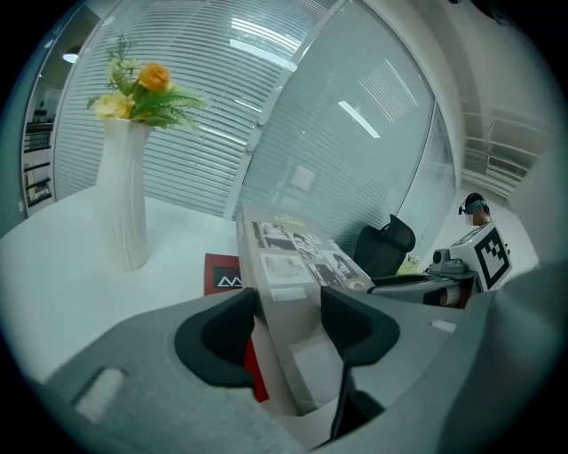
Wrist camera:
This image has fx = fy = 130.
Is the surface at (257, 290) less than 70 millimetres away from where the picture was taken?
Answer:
no
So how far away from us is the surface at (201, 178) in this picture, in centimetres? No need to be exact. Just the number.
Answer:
41
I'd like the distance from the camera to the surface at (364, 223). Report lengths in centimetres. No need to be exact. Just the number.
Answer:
78
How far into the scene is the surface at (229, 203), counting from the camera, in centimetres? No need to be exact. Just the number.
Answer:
47
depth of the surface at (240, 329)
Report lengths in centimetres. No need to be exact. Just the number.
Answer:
6
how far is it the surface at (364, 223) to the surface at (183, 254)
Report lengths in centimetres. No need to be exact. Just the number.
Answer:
91
